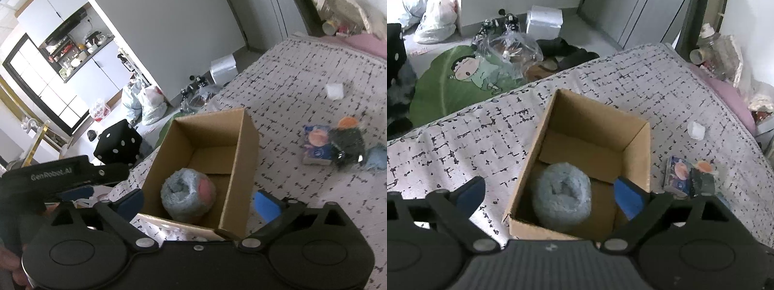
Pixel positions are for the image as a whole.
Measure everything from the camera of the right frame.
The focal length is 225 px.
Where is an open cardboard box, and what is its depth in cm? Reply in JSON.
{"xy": [638, 153], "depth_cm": 31.1}
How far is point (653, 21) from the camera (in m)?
1.118
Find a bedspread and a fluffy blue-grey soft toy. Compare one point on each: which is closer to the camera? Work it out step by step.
Bedspread: pixel (462, 136), depth ≈ 33.5 cm
Fluffy blue-grey soft toy: pixel (562, 197), depth ≈ 25.4 cm
Depths: 25.4 < 33.5
Closer: fluffy blue-grey soft toy
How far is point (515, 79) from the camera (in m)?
1.040
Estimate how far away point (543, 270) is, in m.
0.049
